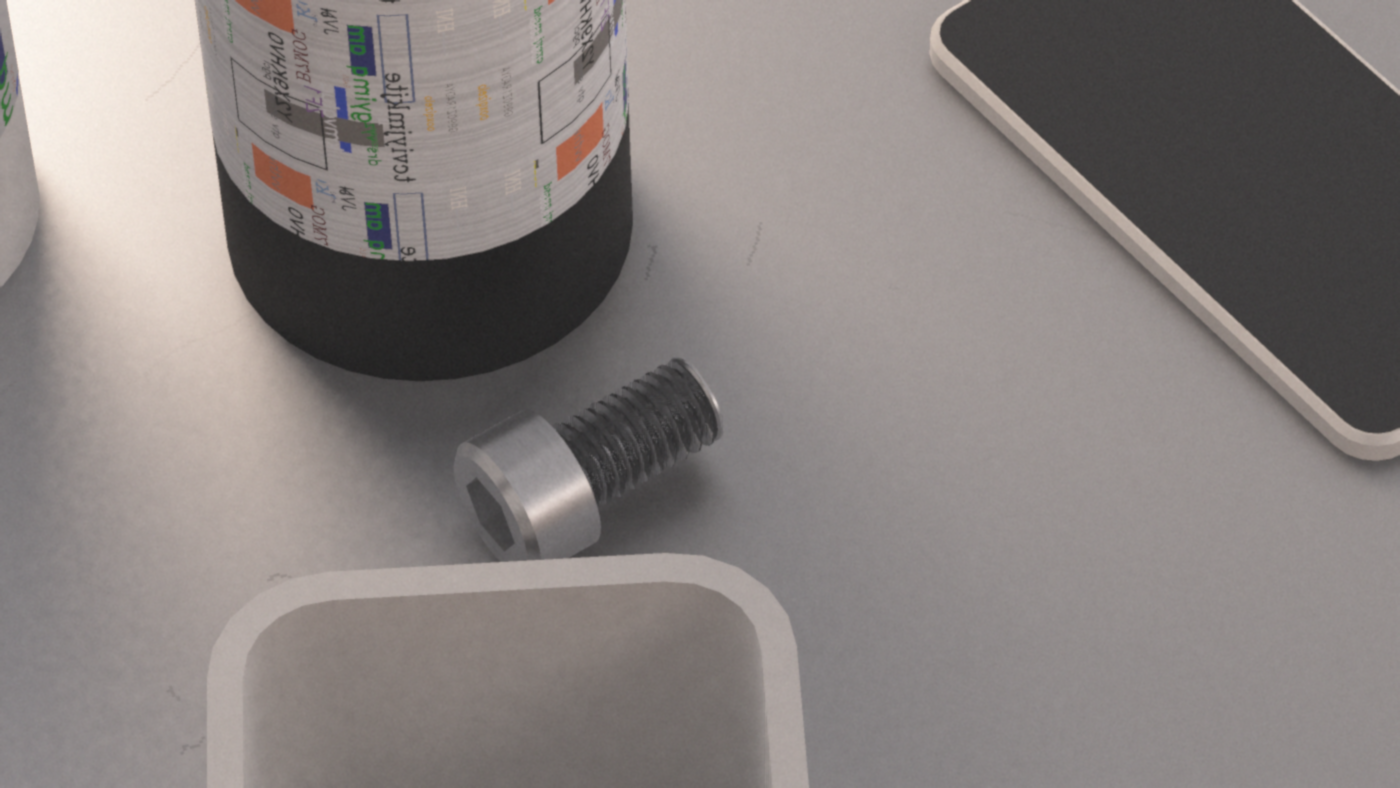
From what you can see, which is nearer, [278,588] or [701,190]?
[278,588]

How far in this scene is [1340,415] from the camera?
1102mm

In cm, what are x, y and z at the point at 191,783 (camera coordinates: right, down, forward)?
(-10.1, 7.8, 105.9)

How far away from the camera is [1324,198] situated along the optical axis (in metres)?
1.14

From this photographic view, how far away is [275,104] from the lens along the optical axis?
1064mm

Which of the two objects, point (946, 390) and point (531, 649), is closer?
point (531, 649)

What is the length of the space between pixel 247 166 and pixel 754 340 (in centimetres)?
11.6

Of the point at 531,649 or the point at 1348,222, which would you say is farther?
the point at 1348,222

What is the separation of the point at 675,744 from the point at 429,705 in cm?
5.0

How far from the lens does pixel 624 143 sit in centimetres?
111.5

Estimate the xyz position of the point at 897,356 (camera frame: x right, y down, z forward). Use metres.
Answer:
(0.042, -0.008, 1.124)

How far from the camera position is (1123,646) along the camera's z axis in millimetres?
1076

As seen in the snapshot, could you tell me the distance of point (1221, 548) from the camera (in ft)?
3.58

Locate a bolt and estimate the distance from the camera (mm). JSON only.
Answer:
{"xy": [580, 462], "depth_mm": 1078}

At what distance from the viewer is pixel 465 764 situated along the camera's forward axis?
1.02 m

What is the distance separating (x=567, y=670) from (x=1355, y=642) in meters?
0.17

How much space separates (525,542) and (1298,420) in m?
0.17

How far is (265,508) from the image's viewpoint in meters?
1.10
